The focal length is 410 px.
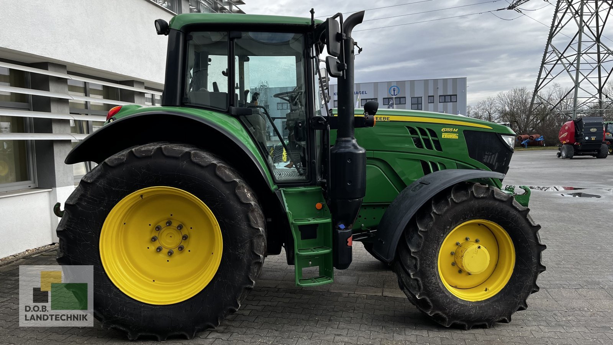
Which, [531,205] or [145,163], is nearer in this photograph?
[145,163]

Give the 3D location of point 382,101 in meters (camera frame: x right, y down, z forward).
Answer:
(9.08, -8.53, 48.53)

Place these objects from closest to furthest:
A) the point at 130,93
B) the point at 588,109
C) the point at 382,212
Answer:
the point at 382,212 → the point at 130,93 → the point at 588,109

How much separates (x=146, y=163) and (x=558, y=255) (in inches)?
204

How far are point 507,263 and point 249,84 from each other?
8.38 ft

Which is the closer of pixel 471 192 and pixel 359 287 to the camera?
pixel 471 192

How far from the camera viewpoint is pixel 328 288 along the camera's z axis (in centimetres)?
412

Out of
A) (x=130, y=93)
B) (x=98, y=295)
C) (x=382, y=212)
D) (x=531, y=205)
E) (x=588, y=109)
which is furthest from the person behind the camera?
(x=588, y=109)

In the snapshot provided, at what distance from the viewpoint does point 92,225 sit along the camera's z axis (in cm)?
290

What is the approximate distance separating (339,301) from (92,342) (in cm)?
204

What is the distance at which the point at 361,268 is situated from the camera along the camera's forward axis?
4.84 m

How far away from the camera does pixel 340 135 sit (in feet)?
10.5

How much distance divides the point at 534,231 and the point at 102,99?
21.3ft

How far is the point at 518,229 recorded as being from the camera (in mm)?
3254

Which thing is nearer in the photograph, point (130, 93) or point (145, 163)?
point (145, 163)

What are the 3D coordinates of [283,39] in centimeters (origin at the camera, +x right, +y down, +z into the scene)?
(-18, -106, 326)

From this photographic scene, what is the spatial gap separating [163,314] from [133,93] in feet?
19.0

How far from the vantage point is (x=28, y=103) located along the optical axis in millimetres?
5566

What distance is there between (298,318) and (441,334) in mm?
1135

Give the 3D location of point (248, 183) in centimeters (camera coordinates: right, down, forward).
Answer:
(-47, 9, 329)

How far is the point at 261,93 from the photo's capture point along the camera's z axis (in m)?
3.29

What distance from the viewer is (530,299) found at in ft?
12.5

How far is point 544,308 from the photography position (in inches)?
142
